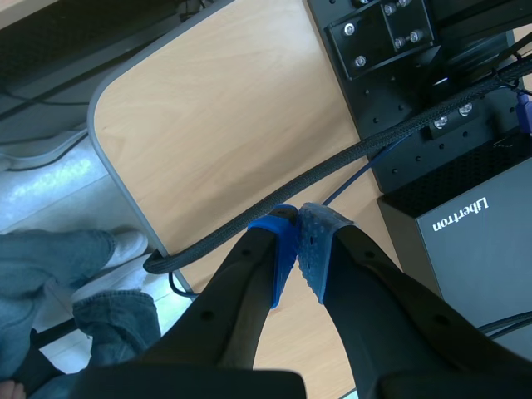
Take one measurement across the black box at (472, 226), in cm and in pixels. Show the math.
True span ≈ 17.0 cm
Edges: (451, 162), (503, 318)
Apparent span = √((503 - 451)² + (318 - 162)²) = 164 px
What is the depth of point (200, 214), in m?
0.33
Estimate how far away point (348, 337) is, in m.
0.09
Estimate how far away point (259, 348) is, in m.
0.38
